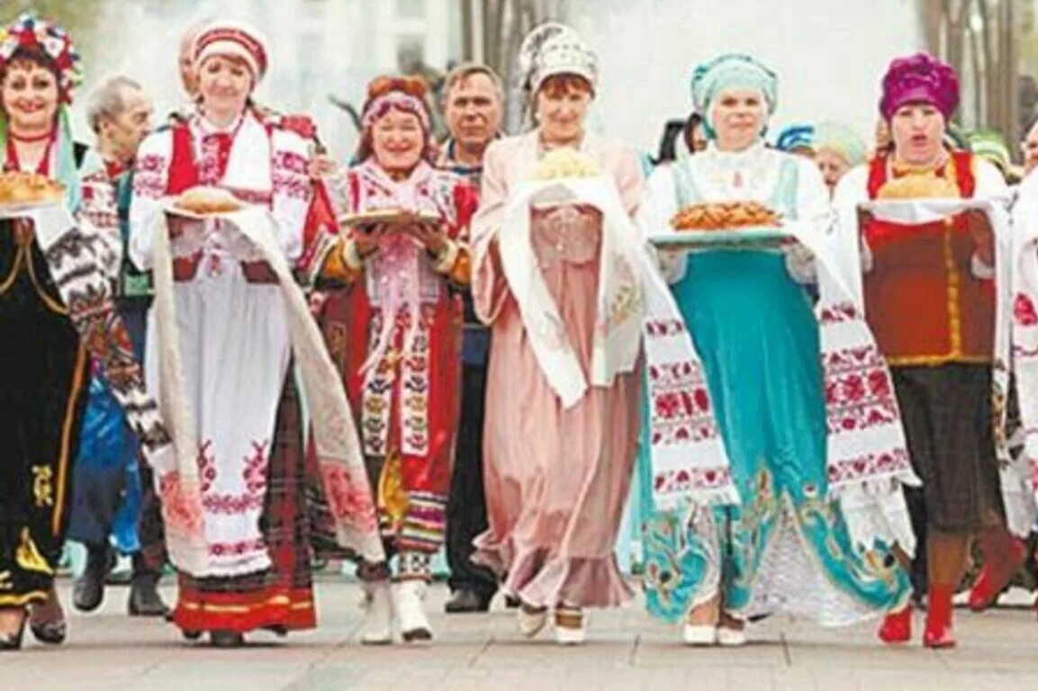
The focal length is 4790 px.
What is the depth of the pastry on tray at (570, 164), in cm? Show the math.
Edge pixels: (532, 174), (599, 170)
Physical span ≈ 20.2 cm
Apparent span = sqrt((599 - 532)^2 + (174 - 170)^2) = 67 px
Distance from the camera = focal length * physical span / apparent span = 4790 * 20.2 / 67 = 1444.1 cm
